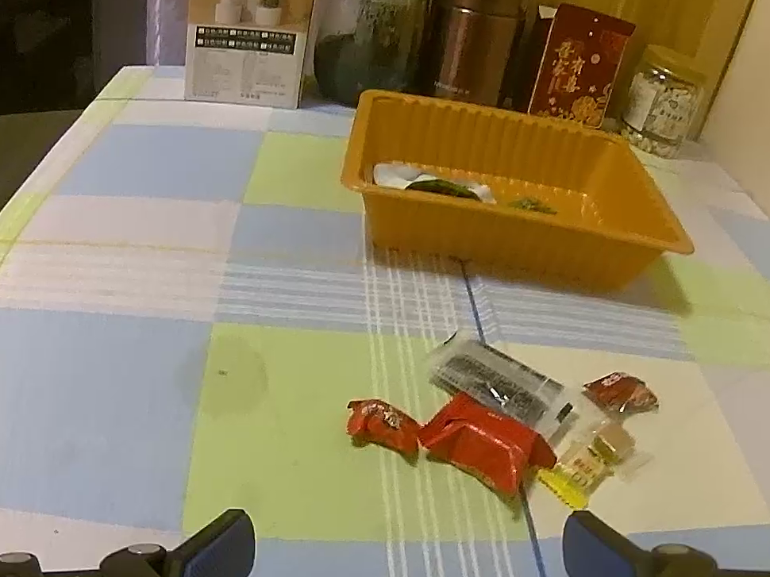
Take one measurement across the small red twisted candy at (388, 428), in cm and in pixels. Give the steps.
Physical span ~ 3.9 cm
Opposite edges: (349, 416), (418, 438)
Span in pixels = sqrt((418 - 349)**2 + (438 - 416)**2) = 72 px
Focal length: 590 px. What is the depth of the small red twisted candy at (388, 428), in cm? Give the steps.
Distance = focal length * physical span / span in pixels = 590 * 3.9 / 72 = 32.0 cm
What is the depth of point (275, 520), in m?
0.276
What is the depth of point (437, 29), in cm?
60.7
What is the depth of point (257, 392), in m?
0.328
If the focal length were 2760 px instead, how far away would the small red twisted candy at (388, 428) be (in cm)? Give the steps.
Distance = focal length * physical span / span in pixels = 2760 * 3.9 / 72 = 149.5 cm
